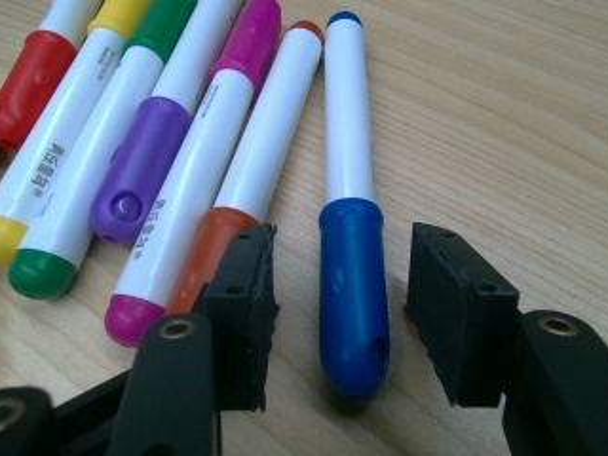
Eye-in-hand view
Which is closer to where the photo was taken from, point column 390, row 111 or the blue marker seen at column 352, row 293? blue marker seen at column 352, row 293
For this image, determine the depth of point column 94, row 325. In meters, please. 0.108
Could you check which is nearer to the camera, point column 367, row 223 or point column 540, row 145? point column 367, row 223
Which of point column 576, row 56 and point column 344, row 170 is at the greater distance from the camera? point column 576, row 56
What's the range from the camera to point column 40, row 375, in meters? 0.102
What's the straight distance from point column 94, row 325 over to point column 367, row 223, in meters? 0.076
